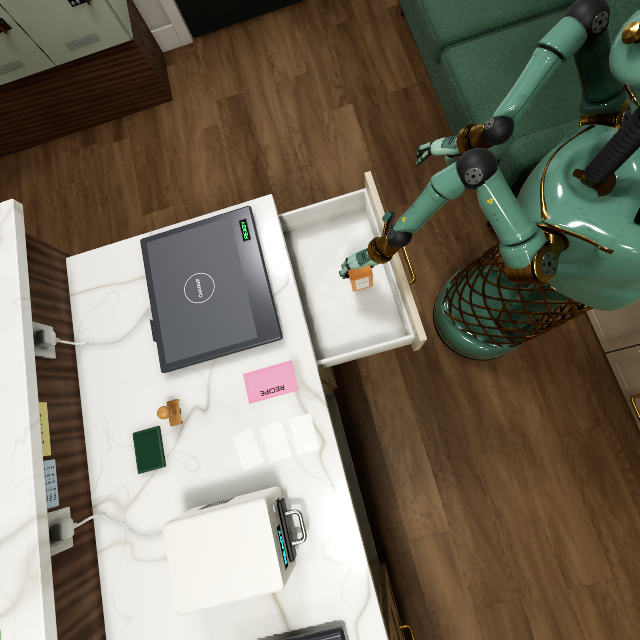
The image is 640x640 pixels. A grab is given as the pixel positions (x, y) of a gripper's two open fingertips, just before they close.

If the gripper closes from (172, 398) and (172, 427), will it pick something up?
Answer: Yes

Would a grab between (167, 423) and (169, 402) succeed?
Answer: Yes

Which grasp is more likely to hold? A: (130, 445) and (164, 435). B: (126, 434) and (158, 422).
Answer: A

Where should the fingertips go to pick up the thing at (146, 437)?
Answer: [[132, 454], [166, 444]]

